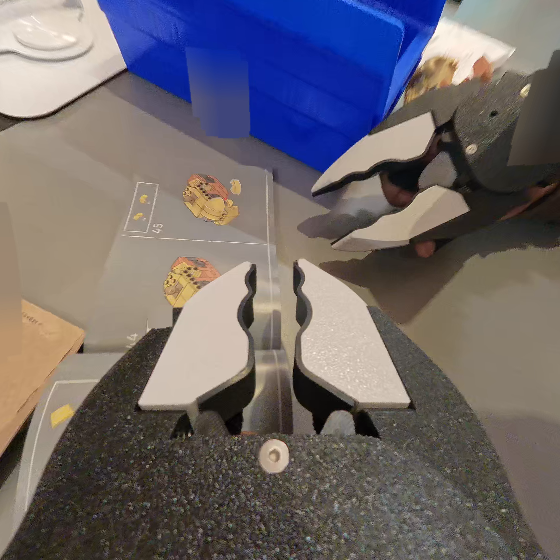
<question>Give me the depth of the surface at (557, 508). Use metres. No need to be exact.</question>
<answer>Roughly 0.18 m from the viewpoint.</answer>
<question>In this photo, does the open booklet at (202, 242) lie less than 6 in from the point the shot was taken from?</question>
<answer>No</answer>
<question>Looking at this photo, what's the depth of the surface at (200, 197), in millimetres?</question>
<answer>It's roughly 232 mm from the lens.</answer>
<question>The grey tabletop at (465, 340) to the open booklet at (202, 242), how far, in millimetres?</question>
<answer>Roughly 238 mm.</answer>
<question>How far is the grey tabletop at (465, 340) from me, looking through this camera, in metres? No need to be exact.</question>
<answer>The camera is 0.22 m from the grey tabletop at (465, 340).</answer>
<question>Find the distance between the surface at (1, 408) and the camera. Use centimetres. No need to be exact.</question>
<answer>That's 15 cm.</answer>
